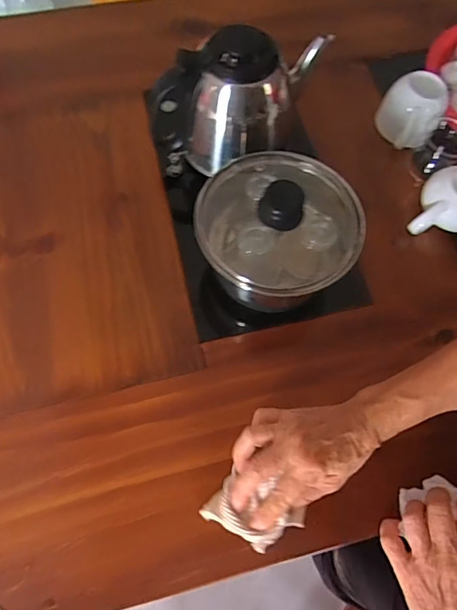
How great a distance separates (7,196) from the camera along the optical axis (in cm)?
54.3

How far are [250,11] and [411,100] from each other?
34.4 centimetres

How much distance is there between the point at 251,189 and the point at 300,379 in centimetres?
20.3

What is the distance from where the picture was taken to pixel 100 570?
1.308ft

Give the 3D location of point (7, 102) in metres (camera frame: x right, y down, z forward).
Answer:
(-0.295, -0.271, 0.604)

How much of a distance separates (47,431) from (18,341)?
0.329ft

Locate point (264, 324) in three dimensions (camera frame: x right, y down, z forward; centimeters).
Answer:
(4.1, 2.2, 51.4)

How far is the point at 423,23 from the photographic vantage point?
2.298 ft

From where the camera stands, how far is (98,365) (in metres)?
0.468

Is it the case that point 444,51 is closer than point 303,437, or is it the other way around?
point 303,437

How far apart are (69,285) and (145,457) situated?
206mm

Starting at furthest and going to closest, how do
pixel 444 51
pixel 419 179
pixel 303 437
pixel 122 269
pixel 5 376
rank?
pixel 444 51 > pixel 419 179 > pixel 122 269 > pixel 5 376 > pixel 303 437

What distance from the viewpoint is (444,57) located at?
2.199ft

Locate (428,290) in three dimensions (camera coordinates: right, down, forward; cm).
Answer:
(23.2, -1.7, 52.6)

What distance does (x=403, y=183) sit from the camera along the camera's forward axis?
1.977ft

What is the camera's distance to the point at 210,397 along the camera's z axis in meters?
0.461

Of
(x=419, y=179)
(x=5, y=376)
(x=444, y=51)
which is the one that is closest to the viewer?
(x=5, y=376)

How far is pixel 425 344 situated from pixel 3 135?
1.869 feet

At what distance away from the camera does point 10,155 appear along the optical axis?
56.6cm

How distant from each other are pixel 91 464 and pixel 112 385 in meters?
0.077

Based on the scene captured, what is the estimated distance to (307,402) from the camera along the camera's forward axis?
46.2 cm

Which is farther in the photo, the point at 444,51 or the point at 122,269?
the point at 444,51
